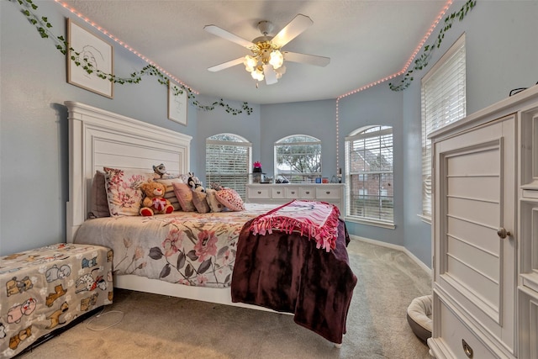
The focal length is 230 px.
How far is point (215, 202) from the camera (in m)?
2.469
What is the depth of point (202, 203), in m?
2.480
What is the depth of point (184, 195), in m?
2.580
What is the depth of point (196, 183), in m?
2.746
